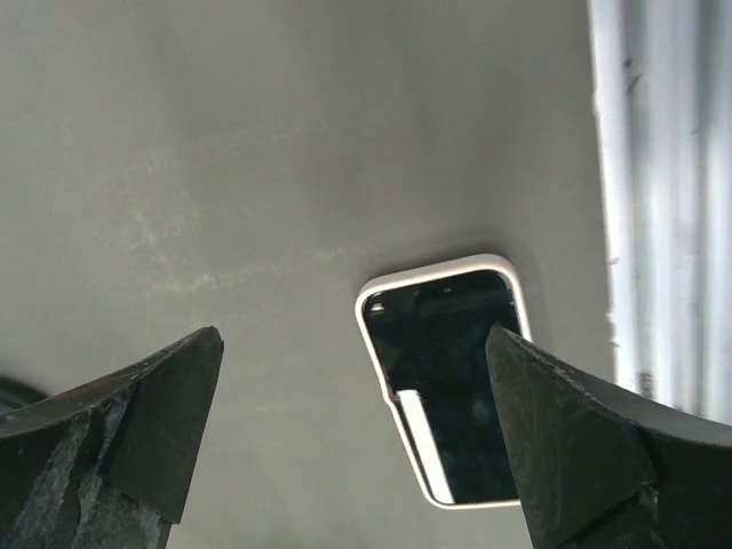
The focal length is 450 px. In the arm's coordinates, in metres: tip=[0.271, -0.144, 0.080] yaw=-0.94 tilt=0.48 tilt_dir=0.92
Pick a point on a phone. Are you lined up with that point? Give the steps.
Phone: at (426, 319)
Spot straight below the gripper: (378, 262)
Offset right in the image ≈ 0.024 m
Offset up in the image ≈ -0.023 m
Image right, in the arm's axes = (cos(yaw), sin(yaw)) = (cos(-0.94), sin(-0.94)) = (0.590, -0.808)
Image up, in the arm's axes = (-sin(yaw), cos(yaw)) = (0.808, 0.590)
Move = offset right · image right + offset up · image up = 0.024 · (0.590, -0.808) + (-0.023) · (0.808, 0.590) = (-0.004, -0.033) m
Goal = tip + move = (0.271, -0.144) + (-0.004, -0.033) = (0.267, -0.177) m
Distance to move = √((-0.004)² + (-0.033)²) = 0.033 m
Lined up (within 0.02 m)? 0.033 ≥ 0.02, so no
